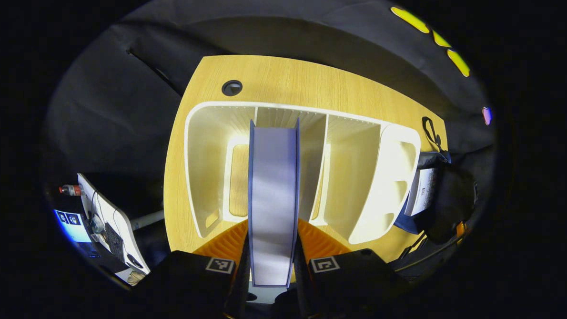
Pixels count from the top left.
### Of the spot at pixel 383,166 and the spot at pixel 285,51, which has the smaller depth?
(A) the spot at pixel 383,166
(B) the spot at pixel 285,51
A

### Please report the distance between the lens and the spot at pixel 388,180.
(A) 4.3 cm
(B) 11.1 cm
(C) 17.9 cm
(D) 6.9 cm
C

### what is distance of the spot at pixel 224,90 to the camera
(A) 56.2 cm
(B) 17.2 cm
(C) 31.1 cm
C

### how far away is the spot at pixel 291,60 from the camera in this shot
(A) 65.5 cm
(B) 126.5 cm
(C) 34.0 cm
C

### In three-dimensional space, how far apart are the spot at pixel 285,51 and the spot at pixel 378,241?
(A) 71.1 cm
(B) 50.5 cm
A

